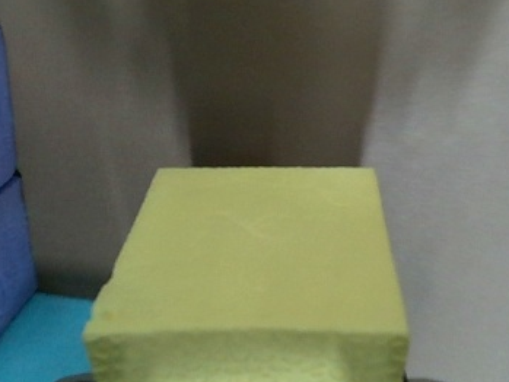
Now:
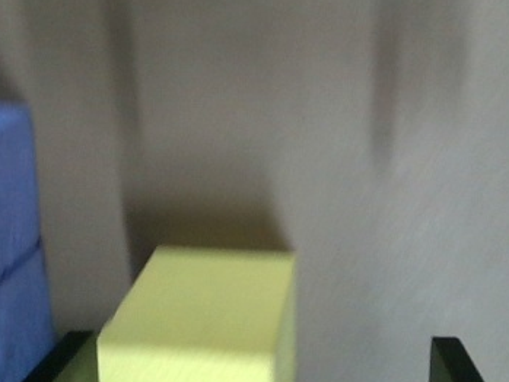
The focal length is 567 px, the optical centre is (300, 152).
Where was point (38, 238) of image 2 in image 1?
[15, 168]
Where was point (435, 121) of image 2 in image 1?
[465, 85]
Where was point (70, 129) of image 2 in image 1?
[48, 54]
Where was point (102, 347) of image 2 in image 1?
moved
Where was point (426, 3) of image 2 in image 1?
out of view
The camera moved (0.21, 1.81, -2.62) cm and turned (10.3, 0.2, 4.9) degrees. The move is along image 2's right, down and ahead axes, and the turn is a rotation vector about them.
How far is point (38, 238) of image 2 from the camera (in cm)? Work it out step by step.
In image 1: (15, 168)
Lens distortion: small
Without the rotation = (15, 168) rotated by (-10.3, -0.2, -4.9) degrees = (12, 297)
Parallax in y = 297 - 238 = 59 px
Pixels from centre = 297 - 152 = 145 px
Depth = (focal length * move down - pixels from centre * move ahead) / parallax = (567 * 1.81 - 145 * (-2.62)) / 59 = (1026.27 - (-379.9)) / 59 = 1406.17 / 59 = 23.8 cm
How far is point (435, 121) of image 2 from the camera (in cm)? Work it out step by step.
In image 1: (465, 85)
Lens distortion: small
Without the rotation = (465, 85) rotated by (-10.3, -0.2, -4.9) degrees = (460, 174)
Parallax in y = 174 - 121 = 53 px
Pixels from centre = 174 - 152 = 22 px
Depth = (focal length * move down - pixels from centre * move ahead) / parallax = (567 * 1.81 - 22 * (-2.62)) / 53 = (1026.27 - (-57.64)) / 53 = 1083.91 / 53 = 20.5 cm
